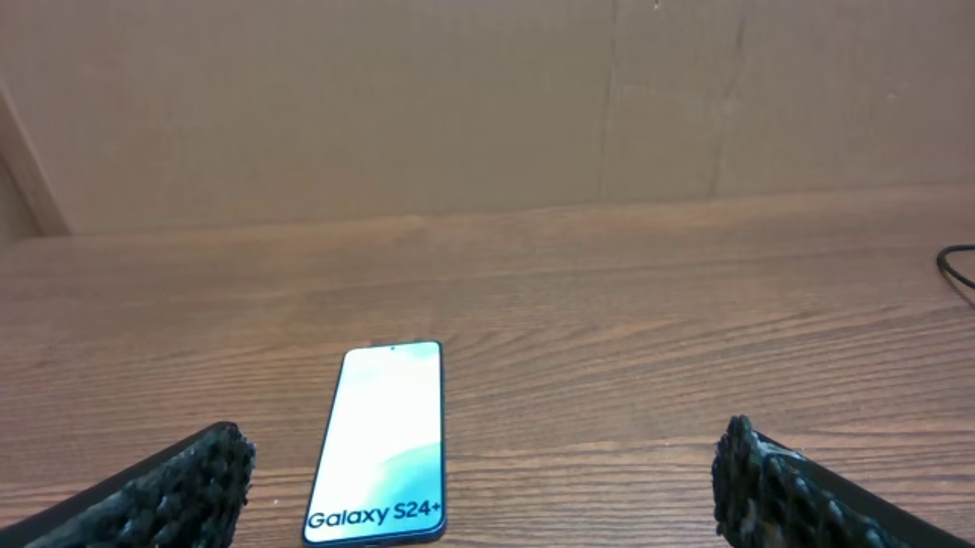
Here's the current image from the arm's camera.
**Where's the phone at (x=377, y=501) relative to you, gripper frame, all three ways? No need to be exact.**
0.06 m to the left, 0.16 m down, 0.12 m forward

